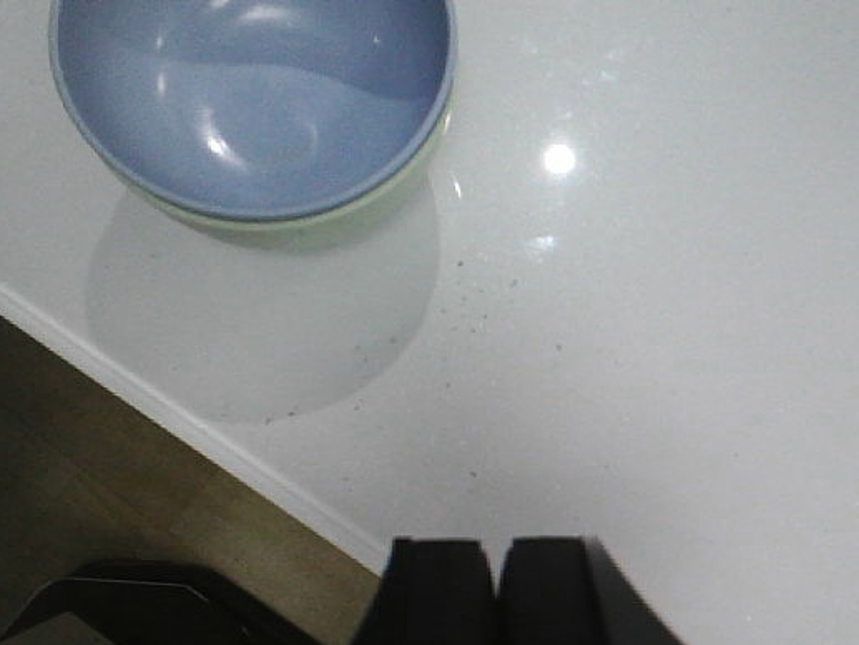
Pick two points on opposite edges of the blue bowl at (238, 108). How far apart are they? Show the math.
Real size ≈ 12.2 cm
Opposite edges: (67, 111), (442, 111)
Size in pixels = 442 - 67 = 375 px
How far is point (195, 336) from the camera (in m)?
0.321
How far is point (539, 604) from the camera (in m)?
0.098
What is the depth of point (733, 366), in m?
0.324
